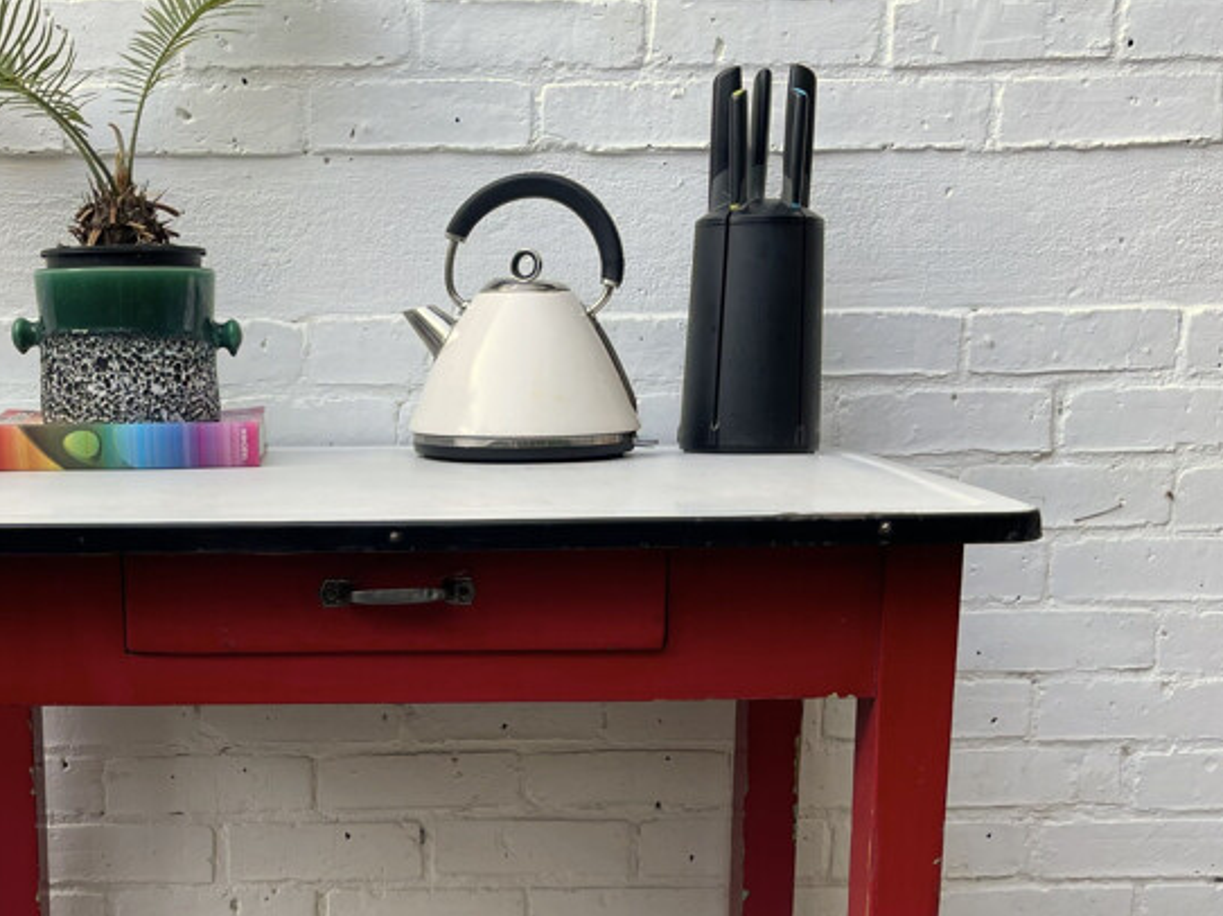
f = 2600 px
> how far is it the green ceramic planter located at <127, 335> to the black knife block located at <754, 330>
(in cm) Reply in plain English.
Just about 53 centimetres.
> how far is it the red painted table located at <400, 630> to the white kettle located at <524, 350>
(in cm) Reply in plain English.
Just about 34 centimetres.
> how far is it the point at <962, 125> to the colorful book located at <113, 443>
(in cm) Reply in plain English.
Just about 84 centimetres.
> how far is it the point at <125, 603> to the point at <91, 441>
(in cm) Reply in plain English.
Just about 30 centimetres.
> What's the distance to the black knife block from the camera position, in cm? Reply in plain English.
It's roughly 221 centimetres from the lens.
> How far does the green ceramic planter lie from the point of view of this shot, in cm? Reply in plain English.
Depth: 218 centimetres.
